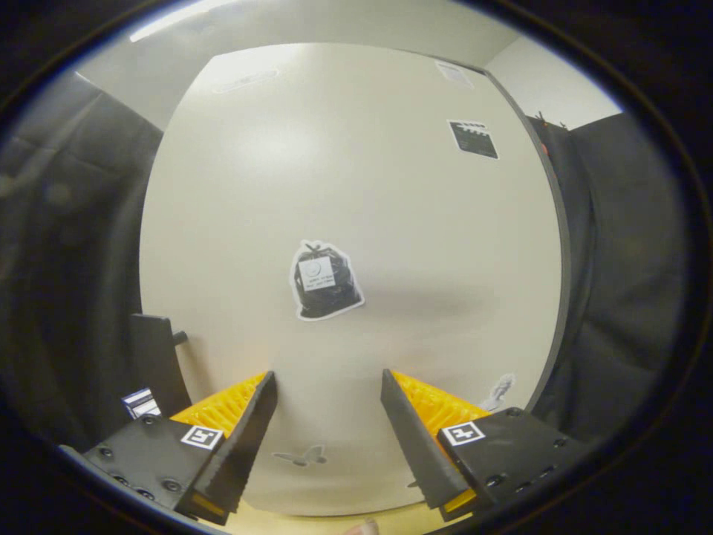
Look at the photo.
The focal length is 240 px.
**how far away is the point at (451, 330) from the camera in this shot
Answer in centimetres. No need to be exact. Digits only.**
14

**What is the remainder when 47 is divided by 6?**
5

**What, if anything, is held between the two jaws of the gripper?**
Nothing

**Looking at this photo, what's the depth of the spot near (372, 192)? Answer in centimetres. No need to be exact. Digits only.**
15

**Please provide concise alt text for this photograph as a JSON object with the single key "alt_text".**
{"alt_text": "Fisheye view of an open gripper with black and yellow jaws facing a pale panel decorated with stickers."}

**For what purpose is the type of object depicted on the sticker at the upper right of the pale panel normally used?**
Marking scenes and takes during filming

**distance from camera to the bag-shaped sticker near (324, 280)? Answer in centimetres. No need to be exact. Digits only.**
14

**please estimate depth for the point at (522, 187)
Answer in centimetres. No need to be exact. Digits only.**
16

